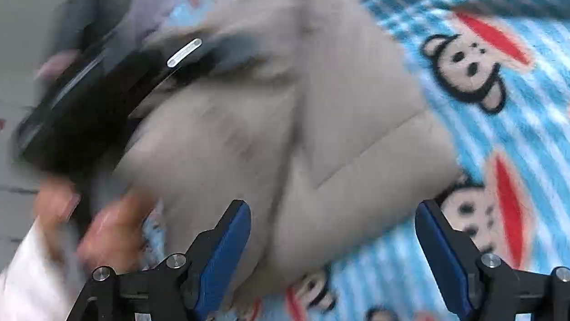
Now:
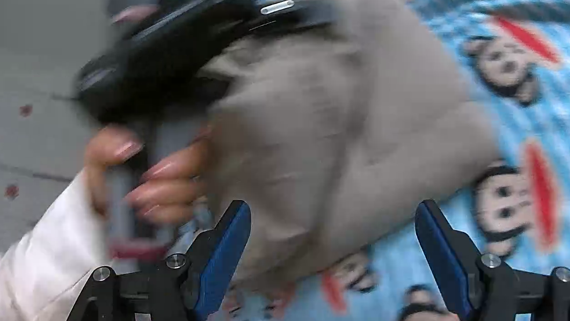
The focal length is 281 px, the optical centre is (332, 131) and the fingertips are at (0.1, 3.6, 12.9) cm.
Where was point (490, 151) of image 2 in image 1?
[449, 170]
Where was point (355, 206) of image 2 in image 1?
[305, 230]
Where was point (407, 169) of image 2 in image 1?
[359, 190]
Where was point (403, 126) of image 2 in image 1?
[349, 145]
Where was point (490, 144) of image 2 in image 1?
[450, 161]
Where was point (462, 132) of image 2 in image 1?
[416, 149]
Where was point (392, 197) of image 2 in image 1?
[342, 218]
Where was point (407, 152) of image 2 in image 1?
[357, 172]
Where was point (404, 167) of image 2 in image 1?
[352, 186]
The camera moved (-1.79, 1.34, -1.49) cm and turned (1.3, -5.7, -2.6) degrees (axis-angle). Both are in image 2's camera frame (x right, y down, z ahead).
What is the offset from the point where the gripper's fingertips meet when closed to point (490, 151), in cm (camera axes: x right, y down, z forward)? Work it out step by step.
Same point in image 1: (449, 170)
Lens distortion: large, but it mostly cancels out here
Without the rotation = (449, 170) rotated by (-1.3, 5.7, 2.6) degrees = (482, 185)
Disparity in y = 185 - 151 = 34 px
Pixels from centre = 185 - 131 = 54 px
Depth = (focal length × move down - pixels from centre × move ahead) / disparity = (281 × 1.34 - 54 × (-1.49)) / 34 = (376.54 - (-80.46)) / 34 = 457 / 34 = 13.4 cm
Right of the camera ≈ 8.5 cm
Down from the camera ≈ 1.1 cm
Offset = (right, down, depth) - fingertips = (8.5, 1.1, 13.4) - (0.1, 3.6, 12.9) = (8.4, -2.5, 0.5) cm
Is that point where the fingertips would close? no
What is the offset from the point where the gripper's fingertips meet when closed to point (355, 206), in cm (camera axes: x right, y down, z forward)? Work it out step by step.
Same point in image 1: (305, 230)
Lens distortion: small
Without the rotation = (305, 230) rotated by (-1.3, 5.7, 2.6) degrees = (328, 236)
Disparity in y = 236 - 206 = 30 px
Pixels from centre = 236 - 131 = 105 px
Depth = (focal length × move down - pixels from centre × move ahead) / disparity = (281 × 1.34 - 105 × (-1.49)) / 30 = (376.54 - (-156.45)) / 30 = 532.99 / 30 = 17.8 cm
Right of the camera ≈ 1.5 cm
Down from the camera ≈ 4.9 cm
Offset = (right, down, depth) - fingertips = (1.5, 4.9, 17.8) - (0.1, 3.6, 12.9) = (1.4, 1.3, 4.9) cm
Is that point where the fingertips would close? no
